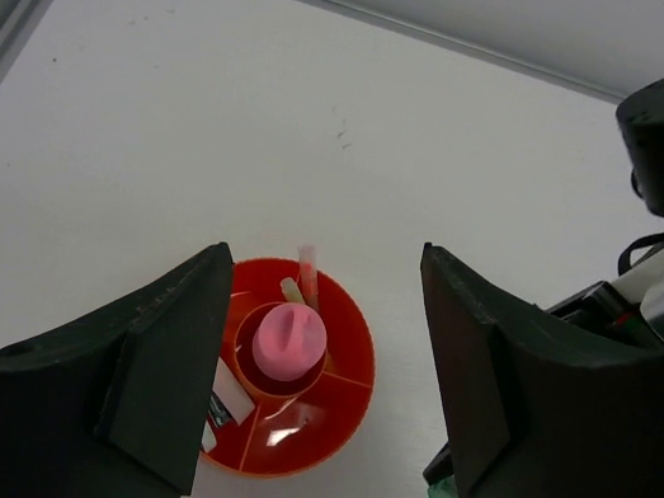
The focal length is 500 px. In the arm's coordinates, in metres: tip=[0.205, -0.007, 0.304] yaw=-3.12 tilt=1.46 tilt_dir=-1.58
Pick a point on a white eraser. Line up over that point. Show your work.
White eraser: at (235, 400)
Spot straight below the gripper: (234, 394)
Offset right in the image ≈ 0.001 m
Offset up in the image ≈ -0.004 m
Image right, in the arm's axes = (cos(yaw), sin(yaw)) = (cos(-3.12), sin(-3.12)) = (-1.000, -0.022)
Image up, in the arm's axes = (-sin(yaw), cos(yaw)) = (0.022, -1.000)
Move = offset right × image right + offset up × image up = 0.001 × (-1.000, -0.022) + (-0.004) × (0.022, -1.000) = (-0.001, 0.004) m
New position = tip + move = (0.205, -0.007) + (-0.001, 0.004) = (0.204, -0.003) m
Distance to move = √((-0.001)² + 0.004²) = 0.004 m
Lined up before the move (within 0.02 m)? 0.004 < 0.02, so yes
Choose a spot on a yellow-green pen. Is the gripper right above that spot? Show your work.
Yellow-green pen: at (293, 290)
Spot straight below the gripper: (234, 394)
Offset right in the image ≈ 0.033 m
Offset up in the image ≈ 0.069 m
Image right, in the arm's axes = (cos(yaw), sin(yaw)) = (cos(-3.12), sin(-3.12)) = (-1.000, -0.022)
Image up, in the arm's axes = (-sin(yaw), cos(yaw)) = (0.022, -1.000)
Move = offset right × image right + offset up × image up = 0.033 × (-1.000, -0.022) + 0.069 × (0.022, -1.000) = (-0.031, -0.070) m
New position = tip + move = (0.205, -0.007) + (-0.031, -0.070) = (0.174, -0.077) m
Distance to move = √((-0.031)² + (-0.070)²) = 0.077 m
Lined up (within 0.02 m)? 0.077 ≥ 0.02, so no
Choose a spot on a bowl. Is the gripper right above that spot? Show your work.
Bowl: at (319, 428)
Spot straight below the gripper: (234, 394)
Offset right in the image ≈ 0.069 m
Offset up in the image ≈ -0.010 m
Image right, in the arm's axes = (cos(yaw), sin(yaw)) = (cos(-3.12), sin(-3.12)) = (-1.000, -0.022)
Image up, in the arm's axes = (-sin(yaw), cos(yaw)) = (0.022, -1.000)
Move = offset right × image right + offset up × image up = 0.069 × (-1.000, -0.022) + (-0.010) × (0.022, -1.000) = (-0.069, 0.008) m
New position = tip + move = (0.205, -0.007) + (-0.069, 0.008) = (0.136, 0.001) m
Distance to move = √((-0.069)² + 0.008²) = 0.069 m
Lined up (within 0.02 m)? 0.069 ≥ 0.02, so no
